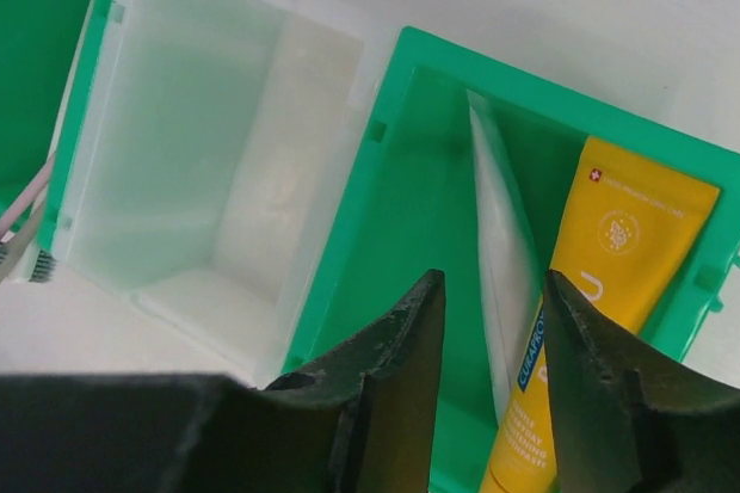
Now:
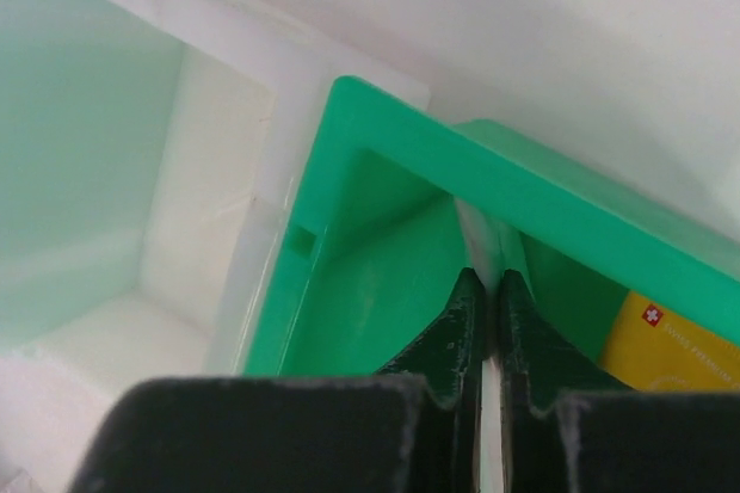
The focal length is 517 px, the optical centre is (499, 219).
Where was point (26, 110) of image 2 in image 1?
[168, 103]
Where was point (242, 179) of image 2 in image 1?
[301, 167]
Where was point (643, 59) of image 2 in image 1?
[588, 64]
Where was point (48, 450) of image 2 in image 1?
hidden
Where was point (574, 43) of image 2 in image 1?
[542, 57]
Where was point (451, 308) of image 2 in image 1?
on the gripper
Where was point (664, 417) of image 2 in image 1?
on the gripper
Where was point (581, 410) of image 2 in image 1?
on the gripper
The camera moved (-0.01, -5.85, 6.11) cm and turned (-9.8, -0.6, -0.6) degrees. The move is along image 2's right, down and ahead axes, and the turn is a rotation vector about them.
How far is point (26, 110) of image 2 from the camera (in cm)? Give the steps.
Same point in image 1: (168, 103)
Lens distortion: small
Without the rotation = (168, 103) rotated by (9.8, 0.6, 0.6) degrees = (159, 3)
Disparity in x = 159 - 26 = 133 px
Pixels from centre = 159 - 499 = -340 px
Depth = (focal length * move right - pixels from centre * move ahead) / disparity = (517 * (-0.01) - (-340) * 6.11) / 133 = (-5.17 - (-2077.4)) / 133 = 2072.23 / 133 = 15.6 cm
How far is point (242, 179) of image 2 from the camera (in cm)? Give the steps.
Same point in image 1: (301, 167)
Lens distortion: small
Without the rotation = (301, 167) rotated by (9.8, 0.6, 0.6) degrees = (302, 73)
Disparity in y = 73 - 179 = -106 px
Pixels from centre = 73 - 219 = -146 px
Depth = (focal length * move down - pixels from centre * move ahead) / disparity = (517 * (-5.85) - (-146) * 6.11) / (-106) = (-3024.45 - (-892.06)) / (-106) = -2132.39 / (-106) = 20.1 cm
